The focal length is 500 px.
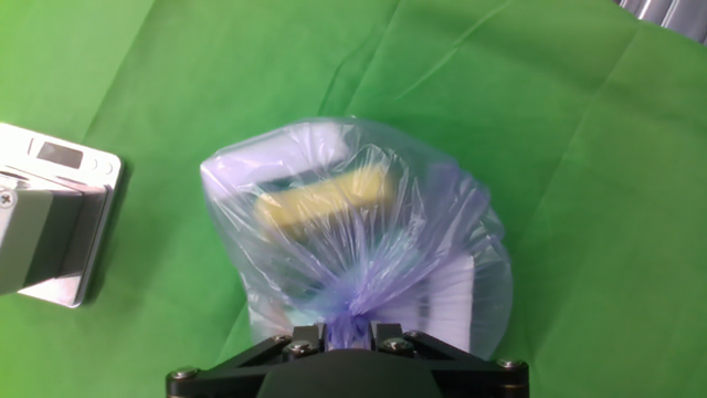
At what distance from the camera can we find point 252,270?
1.048 ft

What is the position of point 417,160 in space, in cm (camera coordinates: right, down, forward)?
(3.8, -2.1, 31.8)

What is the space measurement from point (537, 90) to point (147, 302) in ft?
1.219

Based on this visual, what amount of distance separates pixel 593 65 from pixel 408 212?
234mm

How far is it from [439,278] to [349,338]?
3.29 inches

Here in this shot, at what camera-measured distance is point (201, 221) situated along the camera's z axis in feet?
1.370

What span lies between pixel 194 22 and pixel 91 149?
13.4 cm

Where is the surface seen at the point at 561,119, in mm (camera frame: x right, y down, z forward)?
(173, -63, 424)

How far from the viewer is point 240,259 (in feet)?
1.069

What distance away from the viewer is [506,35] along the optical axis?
1.382 feet

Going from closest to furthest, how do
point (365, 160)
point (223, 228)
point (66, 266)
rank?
point (365, 160)
point (223, 228)
point (66, 266)

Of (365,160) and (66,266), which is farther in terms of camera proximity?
(66,266)

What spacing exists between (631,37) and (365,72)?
226 millimetres

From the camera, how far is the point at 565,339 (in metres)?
0.426

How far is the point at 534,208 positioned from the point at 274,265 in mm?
232

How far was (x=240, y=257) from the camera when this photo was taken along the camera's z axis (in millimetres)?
325

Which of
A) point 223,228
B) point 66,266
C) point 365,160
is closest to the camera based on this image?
point 365,160

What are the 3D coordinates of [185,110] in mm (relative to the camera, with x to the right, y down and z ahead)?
(-143, -70, 418)

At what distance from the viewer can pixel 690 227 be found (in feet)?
1.402

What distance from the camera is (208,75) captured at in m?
0.418

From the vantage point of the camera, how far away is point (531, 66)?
1.386ft

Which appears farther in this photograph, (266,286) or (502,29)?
(502,29)
